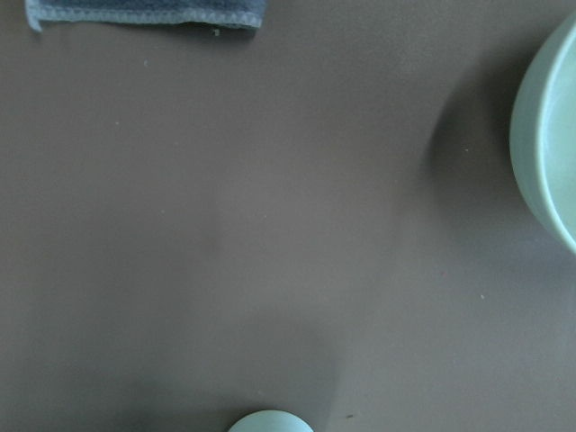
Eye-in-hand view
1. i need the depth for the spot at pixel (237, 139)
20.7 centimeters
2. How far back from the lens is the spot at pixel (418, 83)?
20.6 centimeters
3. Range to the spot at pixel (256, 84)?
20.2 centimeters
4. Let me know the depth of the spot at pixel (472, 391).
24.2 centimeters
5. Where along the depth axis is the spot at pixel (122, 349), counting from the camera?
22.6 centimeters
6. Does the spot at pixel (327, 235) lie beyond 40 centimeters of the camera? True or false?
False
